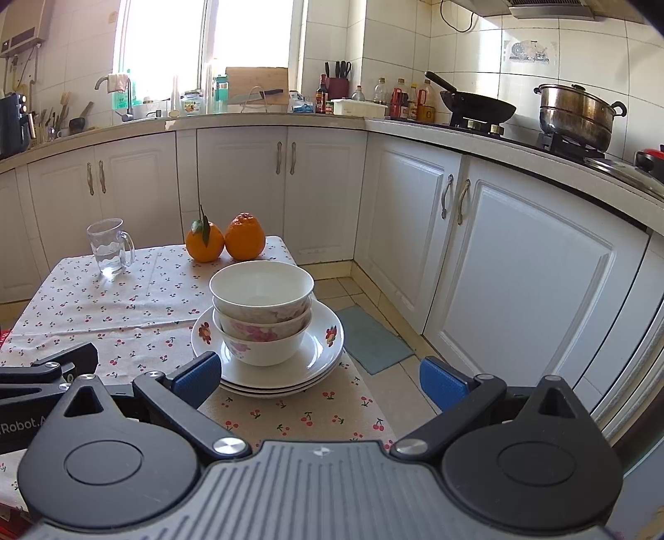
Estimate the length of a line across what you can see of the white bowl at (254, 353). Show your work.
True size ≈ 7.9 cm
Edges: (230, 350), (302, 340)
Apparent size = sqrt((302 - 230)^2 + (350 - 340)^2) = 73 px
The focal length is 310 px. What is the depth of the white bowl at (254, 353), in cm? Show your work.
Depth = focal length * true size / apparent size = 310 * 7.9 / 73 = 33.5 cm
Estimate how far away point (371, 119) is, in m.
1.18
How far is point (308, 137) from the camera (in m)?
1.24
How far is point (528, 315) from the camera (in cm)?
67.2
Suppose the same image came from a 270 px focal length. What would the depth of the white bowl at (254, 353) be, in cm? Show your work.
Depth = focal length * true size / apparent size = 270 * 7.9 / 73 = 29.2 cm
